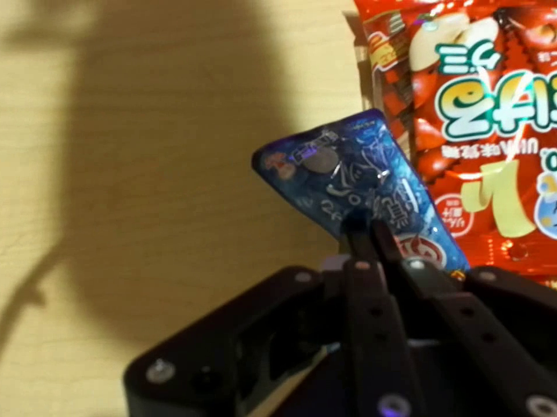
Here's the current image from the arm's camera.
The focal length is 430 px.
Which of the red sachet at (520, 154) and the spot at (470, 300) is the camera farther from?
The red sachet at (520, 154).
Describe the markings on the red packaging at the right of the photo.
Japanese lettering and apple pictures
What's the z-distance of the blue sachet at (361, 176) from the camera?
Approx. 164 mm.
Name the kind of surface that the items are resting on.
A light wood-look tabletop
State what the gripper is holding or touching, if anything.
The gripper's fingers are at a shiny blue packet and appear to be touching it.
